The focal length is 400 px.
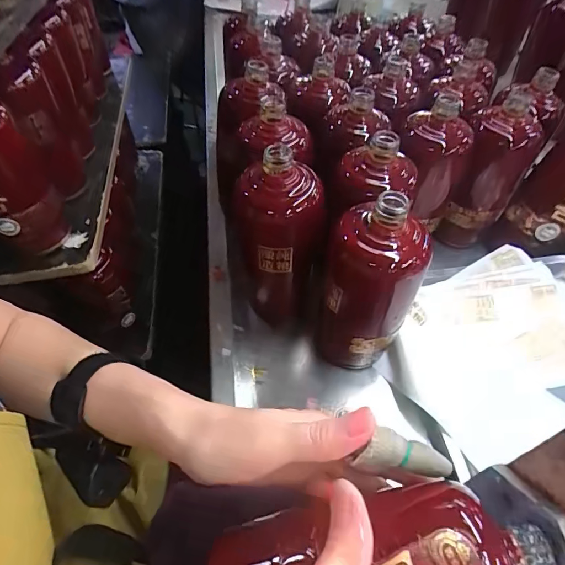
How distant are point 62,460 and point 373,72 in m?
0.545

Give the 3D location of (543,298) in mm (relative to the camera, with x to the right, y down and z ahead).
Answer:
(308, 19, 473)

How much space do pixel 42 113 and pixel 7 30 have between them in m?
0.082

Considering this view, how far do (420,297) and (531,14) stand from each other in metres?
0.794

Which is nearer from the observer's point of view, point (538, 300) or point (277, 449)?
point (277, 449)

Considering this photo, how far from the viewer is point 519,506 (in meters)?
0.246

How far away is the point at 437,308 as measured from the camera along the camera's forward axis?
461mm

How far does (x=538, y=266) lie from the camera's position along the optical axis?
1.603 ft

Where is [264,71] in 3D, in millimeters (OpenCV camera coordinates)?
(-20, -235, 446)

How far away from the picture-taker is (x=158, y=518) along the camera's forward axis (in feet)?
0.959

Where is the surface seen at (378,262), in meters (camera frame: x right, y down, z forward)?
(0.074, -0.015, 0.308)

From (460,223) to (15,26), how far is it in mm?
553

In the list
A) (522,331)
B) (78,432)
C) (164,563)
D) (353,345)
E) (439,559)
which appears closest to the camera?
(439,559)

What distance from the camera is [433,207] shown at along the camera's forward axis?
0.514 metres

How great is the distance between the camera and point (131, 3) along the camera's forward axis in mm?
1310

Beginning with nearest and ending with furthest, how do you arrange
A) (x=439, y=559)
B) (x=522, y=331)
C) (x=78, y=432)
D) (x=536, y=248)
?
1. (x=439, y=559)
2. (x=78, y=432)
3. (x=522, y=331)
4. (x=536, y=248)

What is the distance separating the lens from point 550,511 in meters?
0.225

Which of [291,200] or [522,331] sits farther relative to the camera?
[522,331]

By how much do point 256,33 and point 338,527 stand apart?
0.580 meters

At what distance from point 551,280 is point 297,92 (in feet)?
1.262

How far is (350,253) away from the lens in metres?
0.322

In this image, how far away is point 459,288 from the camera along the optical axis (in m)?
0.477
